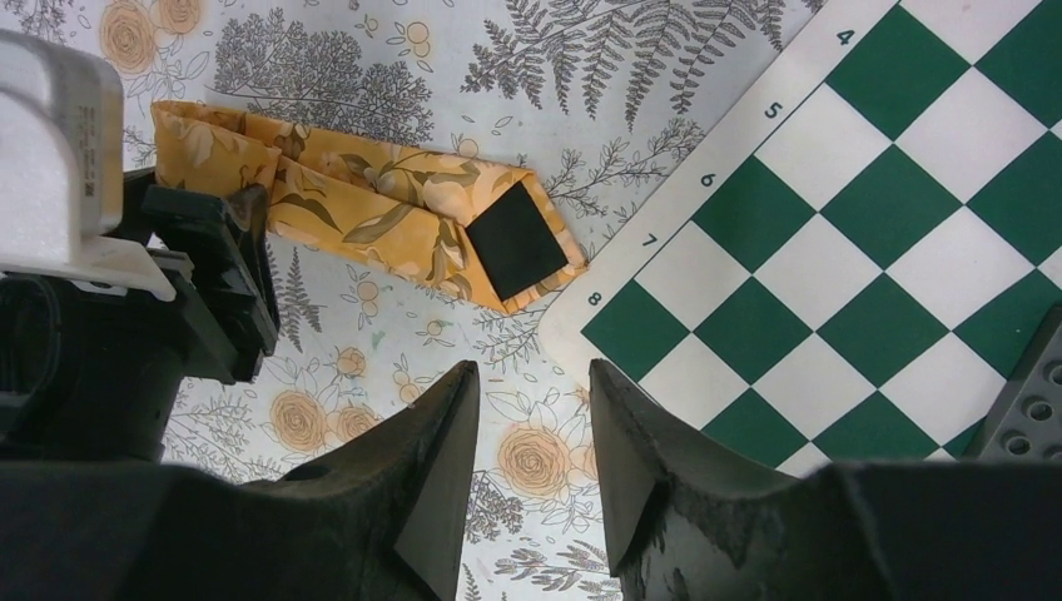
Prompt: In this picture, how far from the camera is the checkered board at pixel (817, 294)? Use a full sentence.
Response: Seen from the camera, the checkered board at pixel (817, 294) lies at a depth of 9.3 inches.

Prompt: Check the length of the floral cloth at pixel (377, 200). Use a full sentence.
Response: From one end to the other, the floral cloth at pixel (377, 200) is roughly 7.5 inches.

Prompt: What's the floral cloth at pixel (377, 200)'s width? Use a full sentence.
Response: The true width of the floral cloth at pixel (377, 200) is 2.4 inches.

